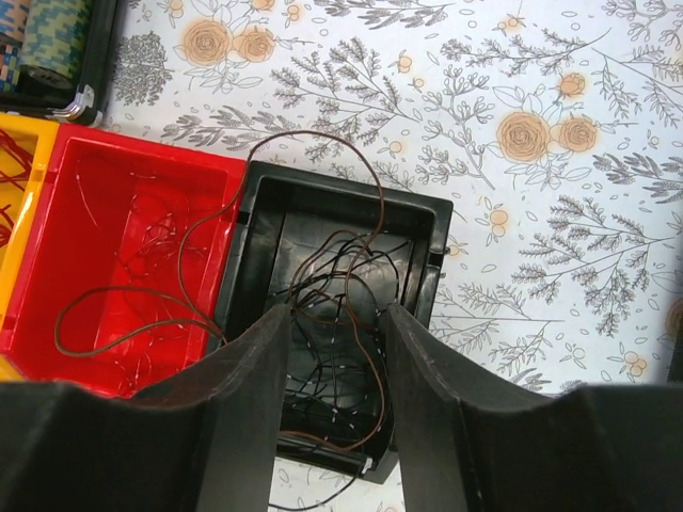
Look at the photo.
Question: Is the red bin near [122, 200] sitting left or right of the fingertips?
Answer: left

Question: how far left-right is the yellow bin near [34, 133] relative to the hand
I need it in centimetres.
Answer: 18.7 to the left

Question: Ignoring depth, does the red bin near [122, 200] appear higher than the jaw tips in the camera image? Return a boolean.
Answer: True

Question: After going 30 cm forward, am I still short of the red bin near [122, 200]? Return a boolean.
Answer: False

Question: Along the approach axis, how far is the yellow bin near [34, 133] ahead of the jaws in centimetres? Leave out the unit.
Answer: 14.0

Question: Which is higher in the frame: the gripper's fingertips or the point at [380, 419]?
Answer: The gripper's fingertips

